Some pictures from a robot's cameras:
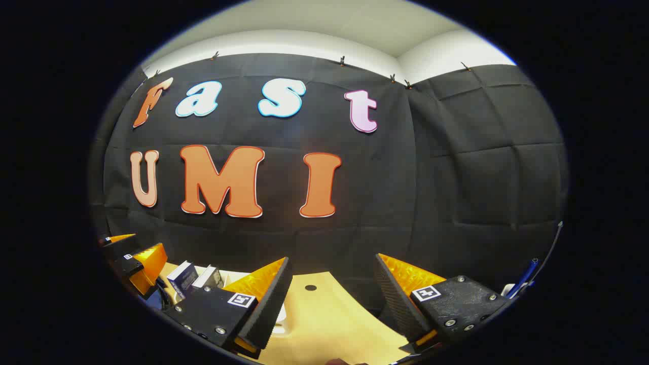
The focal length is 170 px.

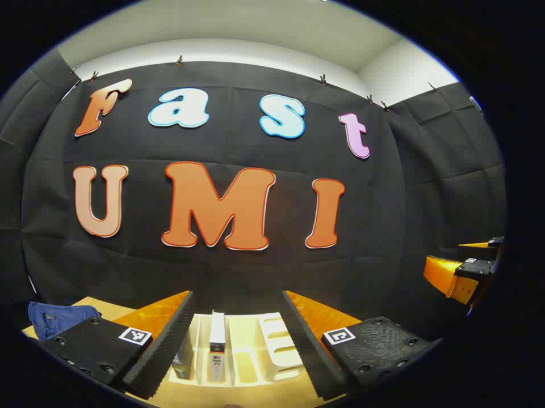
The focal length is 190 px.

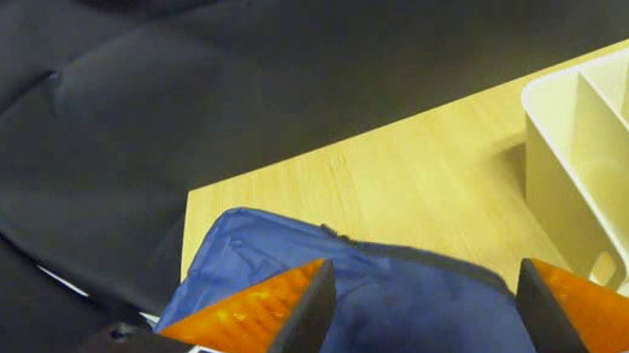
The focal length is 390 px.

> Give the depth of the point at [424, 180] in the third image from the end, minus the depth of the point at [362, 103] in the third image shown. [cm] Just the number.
11.5
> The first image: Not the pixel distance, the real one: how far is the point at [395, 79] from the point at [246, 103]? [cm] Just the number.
86.8
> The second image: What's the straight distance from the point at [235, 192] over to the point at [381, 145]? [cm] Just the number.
86.4
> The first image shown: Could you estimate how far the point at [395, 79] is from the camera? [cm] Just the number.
73.1
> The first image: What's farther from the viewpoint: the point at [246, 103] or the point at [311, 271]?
point at [311, 271]
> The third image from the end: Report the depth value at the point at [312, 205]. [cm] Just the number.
63.8
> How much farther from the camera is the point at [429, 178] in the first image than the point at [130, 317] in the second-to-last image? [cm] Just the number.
61.1
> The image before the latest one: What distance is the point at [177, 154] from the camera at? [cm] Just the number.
54.2
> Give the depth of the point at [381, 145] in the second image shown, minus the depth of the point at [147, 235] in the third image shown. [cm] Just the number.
16.4
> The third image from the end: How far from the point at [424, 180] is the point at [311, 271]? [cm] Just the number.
75.4
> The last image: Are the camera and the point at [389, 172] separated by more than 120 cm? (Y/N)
N
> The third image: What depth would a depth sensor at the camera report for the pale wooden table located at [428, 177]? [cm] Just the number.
53.8
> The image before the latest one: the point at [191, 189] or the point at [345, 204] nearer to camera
point at [191, 189]
